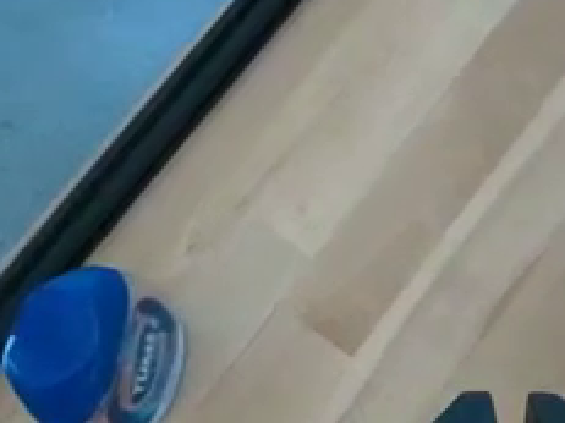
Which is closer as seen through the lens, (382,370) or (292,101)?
(382,370)

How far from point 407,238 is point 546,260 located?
72 millimetres

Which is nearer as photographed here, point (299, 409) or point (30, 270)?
point (299, 409)

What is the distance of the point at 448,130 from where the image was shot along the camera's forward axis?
0.418 m

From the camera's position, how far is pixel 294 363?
15.60 inches

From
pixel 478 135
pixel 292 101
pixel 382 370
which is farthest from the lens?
pixel 292 101

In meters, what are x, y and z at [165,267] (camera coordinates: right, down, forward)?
(-0.058, 0.030, 0.431)

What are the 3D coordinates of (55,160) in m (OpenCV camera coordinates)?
(-0.373, -0.082, 1.454)

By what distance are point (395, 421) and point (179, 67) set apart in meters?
0.217

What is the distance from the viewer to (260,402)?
1.292 feet

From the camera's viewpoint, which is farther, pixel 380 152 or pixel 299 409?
pixel 380 152

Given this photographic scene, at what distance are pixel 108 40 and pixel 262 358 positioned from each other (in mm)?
1205

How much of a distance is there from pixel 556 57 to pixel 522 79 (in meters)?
0.023

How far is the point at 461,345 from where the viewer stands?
37.8cm

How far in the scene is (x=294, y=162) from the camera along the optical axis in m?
0.433

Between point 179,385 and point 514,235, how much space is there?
0.605 feet

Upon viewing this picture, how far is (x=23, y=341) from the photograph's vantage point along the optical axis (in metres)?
0.334

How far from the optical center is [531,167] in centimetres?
39.9

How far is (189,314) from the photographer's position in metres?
0.419

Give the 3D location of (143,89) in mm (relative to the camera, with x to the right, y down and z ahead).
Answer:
(-227, -205, 1457)

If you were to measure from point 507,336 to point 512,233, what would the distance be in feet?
0.175

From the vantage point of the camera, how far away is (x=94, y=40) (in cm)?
152.0

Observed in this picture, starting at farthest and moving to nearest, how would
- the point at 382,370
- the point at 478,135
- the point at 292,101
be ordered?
the point at 292,101 > the point at 478,135 > the point at 382,370
